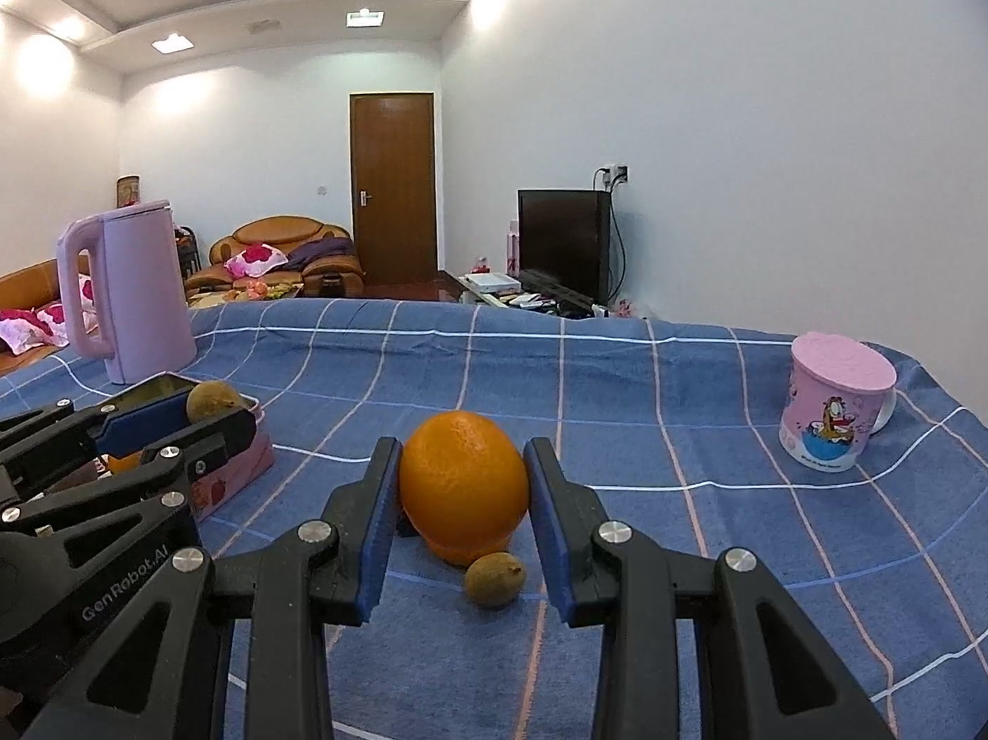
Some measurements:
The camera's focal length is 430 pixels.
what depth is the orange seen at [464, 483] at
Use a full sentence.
From the lens, the orange seen at [464, 483] is about 10.0 centimetres away.

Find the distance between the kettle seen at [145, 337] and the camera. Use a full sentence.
Seen from the camera, the kettle seen at [145, 337] lies at a depth of 42.2 centimetres.

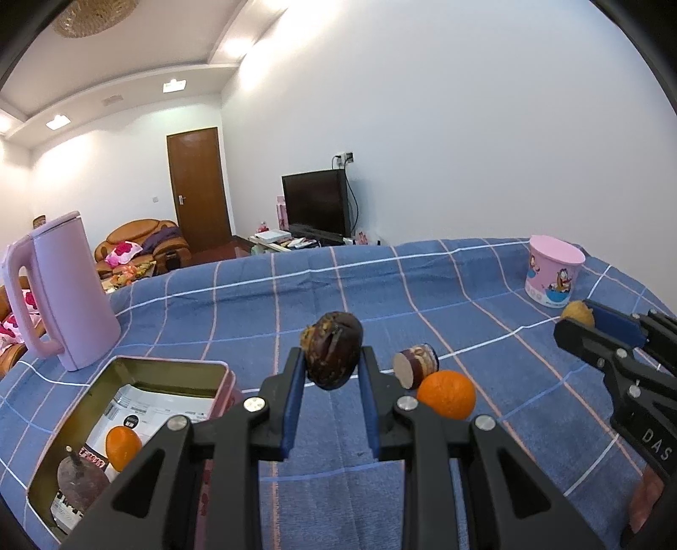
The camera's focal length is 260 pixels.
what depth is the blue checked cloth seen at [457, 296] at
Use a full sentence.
From the lens, the blue checked cloth seen at [457, 296] is about 34.3 centimetres away.

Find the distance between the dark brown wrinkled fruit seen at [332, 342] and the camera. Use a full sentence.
Seen from the camera, the dark brown wrinkled fruit seen at [332, 342] lies at a depth of 10.8 centimetres.

